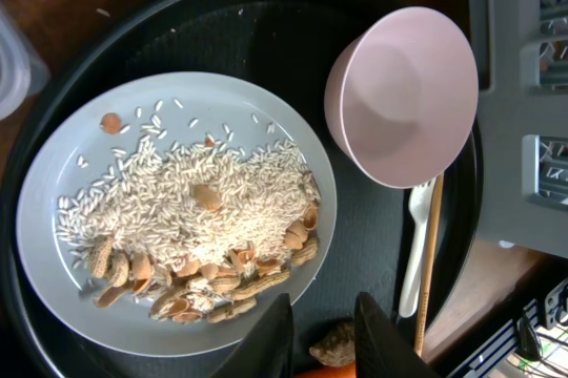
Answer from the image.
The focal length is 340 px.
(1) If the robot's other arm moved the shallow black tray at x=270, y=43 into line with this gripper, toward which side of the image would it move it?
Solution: right
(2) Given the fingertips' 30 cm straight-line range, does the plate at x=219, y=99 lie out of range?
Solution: no
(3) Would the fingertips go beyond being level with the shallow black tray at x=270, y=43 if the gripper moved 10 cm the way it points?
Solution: no
